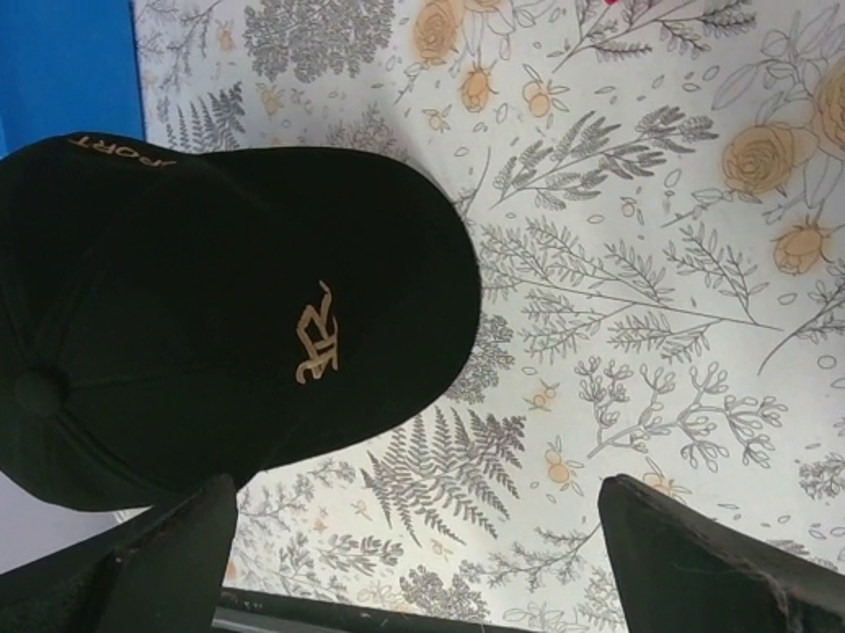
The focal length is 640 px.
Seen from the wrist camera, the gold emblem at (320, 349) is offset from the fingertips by 4.6 cm left.
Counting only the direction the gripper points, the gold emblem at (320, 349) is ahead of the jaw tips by 12.4 cm.
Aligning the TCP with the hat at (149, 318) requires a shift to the left.
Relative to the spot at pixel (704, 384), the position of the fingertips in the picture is lower.
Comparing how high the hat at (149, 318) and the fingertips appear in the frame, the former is higher.
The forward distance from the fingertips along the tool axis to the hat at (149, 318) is 9.0 cm.
